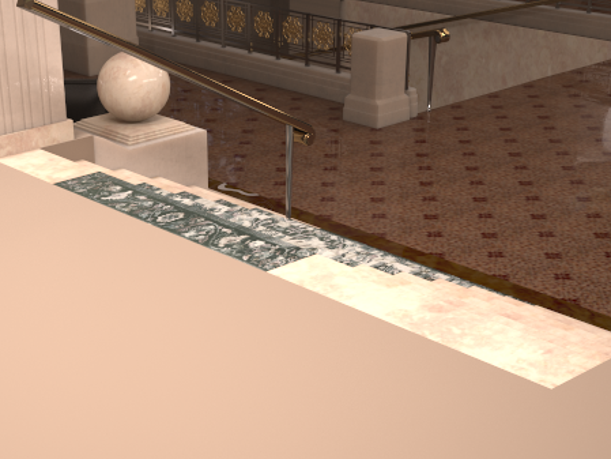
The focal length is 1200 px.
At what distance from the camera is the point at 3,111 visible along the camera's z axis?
285 inches

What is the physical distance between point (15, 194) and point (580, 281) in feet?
12.1

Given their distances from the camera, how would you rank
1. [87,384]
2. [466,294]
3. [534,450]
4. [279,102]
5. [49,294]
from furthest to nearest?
[279,102] → [466,294] → [49,294] → [87,384] → [534,450]

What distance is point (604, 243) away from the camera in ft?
28.4

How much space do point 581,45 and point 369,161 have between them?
567cm

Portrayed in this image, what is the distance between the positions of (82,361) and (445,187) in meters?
5.55

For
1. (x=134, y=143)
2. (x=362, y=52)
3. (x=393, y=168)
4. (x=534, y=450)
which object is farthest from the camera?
(x=362, y=52)

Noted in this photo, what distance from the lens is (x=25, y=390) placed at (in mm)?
4440

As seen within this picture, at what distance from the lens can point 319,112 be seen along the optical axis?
11.9 meters

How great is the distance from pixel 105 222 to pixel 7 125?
1466 mm

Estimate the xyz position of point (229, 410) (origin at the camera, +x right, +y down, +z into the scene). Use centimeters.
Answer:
(-28, 66, 432)

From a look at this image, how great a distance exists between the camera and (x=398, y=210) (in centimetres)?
928

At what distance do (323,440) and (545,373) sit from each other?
99 centimetres

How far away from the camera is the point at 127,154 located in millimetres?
7937

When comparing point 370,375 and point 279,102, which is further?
point 279,102

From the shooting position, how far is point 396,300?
527cm

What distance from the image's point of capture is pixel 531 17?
615 inches

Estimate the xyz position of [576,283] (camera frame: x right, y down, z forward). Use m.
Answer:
(1.74, 0.36, 7.95)

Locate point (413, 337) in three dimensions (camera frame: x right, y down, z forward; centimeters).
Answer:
(43, 44, 492)

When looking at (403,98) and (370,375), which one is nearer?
(370,375)

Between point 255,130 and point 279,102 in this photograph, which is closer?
point 255,130

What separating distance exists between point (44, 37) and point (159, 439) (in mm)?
3872

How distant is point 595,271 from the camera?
815 cm
